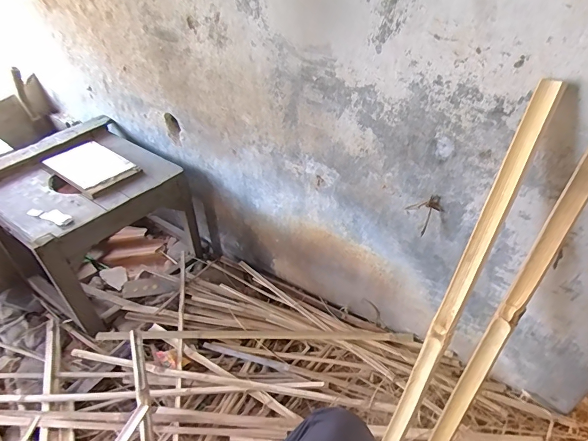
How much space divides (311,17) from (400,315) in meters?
0.776

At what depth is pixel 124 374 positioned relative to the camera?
1.030 metres

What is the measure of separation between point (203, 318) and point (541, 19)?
1.071 meters

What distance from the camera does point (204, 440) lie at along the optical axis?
922 millimetres

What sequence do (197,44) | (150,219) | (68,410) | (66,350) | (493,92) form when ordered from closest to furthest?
(493,92) < (197,44) < (68,410) < (66,350) < (150,219)

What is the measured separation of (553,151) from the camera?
548 millimetres

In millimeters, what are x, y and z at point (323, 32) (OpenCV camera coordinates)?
(57, -345, 660)

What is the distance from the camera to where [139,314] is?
1.138m

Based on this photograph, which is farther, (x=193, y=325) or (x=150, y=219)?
(x=150, y=219)

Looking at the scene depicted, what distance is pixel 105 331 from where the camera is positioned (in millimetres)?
1111

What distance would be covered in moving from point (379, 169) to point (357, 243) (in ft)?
0.790

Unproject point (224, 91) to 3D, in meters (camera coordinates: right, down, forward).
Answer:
(-0.165, -0.314, 0.900)

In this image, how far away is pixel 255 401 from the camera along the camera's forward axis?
0.981 m

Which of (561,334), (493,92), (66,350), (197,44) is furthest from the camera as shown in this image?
(66,350)

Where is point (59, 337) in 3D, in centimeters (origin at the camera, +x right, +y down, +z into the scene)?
(-63.8, 31.8, 108.9)

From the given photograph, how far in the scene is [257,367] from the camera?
104.1cm

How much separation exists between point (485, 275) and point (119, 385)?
0.949 metres

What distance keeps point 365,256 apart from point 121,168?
2.355 ft

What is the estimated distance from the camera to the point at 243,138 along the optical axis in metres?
0.959

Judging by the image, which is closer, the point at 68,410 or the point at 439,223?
the point at 439,223

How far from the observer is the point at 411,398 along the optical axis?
27.34 inches

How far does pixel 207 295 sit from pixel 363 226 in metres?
0.570

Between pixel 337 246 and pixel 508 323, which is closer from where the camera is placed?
pixel 508 323
